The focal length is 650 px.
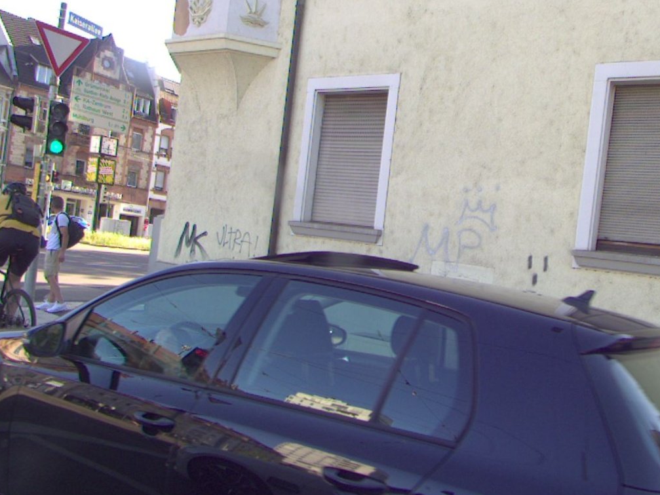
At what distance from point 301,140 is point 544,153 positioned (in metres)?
3.56

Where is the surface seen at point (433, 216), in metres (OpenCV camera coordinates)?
(1.25, -0.36, 7.68)

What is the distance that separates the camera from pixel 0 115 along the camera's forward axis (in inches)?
2311

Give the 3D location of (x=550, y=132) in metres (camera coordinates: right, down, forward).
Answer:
(2.40, -1.21, 6.81)

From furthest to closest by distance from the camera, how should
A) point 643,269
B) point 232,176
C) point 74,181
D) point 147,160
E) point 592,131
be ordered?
1. point 147,160
2. point 74,181
3. point 232,176
4. point 592,131
5. point 643,269

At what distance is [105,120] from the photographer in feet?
37.7

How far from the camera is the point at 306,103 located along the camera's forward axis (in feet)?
29.7

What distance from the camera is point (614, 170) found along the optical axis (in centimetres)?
650

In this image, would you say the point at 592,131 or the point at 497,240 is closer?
the point at 592,131

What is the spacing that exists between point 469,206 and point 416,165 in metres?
0.91

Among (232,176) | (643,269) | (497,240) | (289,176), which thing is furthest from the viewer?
(232,176)

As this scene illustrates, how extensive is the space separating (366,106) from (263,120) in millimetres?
1681

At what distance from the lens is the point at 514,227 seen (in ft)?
23.0

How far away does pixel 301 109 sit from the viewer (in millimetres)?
9122

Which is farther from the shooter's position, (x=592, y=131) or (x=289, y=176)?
(x=289, y=176)

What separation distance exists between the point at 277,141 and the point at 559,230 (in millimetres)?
4356

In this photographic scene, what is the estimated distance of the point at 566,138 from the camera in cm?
668

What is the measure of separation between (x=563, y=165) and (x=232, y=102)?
526cm

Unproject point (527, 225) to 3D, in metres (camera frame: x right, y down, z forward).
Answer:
(2.18, -0.24, 6.93)

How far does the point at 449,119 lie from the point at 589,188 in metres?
1.91

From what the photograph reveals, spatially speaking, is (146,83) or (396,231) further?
(146,83)

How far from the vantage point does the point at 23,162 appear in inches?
2372

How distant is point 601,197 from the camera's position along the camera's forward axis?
6.54 m
